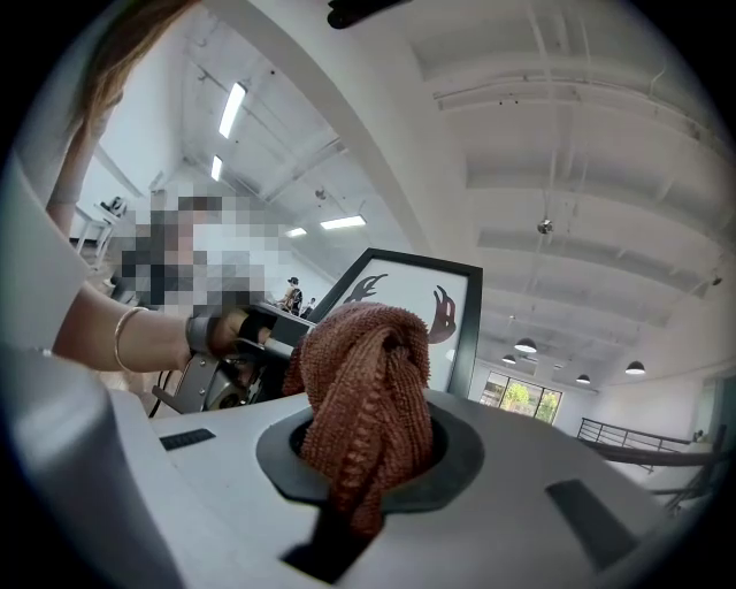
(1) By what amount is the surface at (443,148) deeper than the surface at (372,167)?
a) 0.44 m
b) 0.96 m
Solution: a) 0.44 m
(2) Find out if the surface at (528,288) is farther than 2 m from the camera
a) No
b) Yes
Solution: b) Yes
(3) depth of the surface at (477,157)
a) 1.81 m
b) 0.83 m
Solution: a) 1.81 m
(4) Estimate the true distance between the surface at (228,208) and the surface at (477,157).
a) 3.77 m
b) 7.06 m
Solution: b) 7.06 m
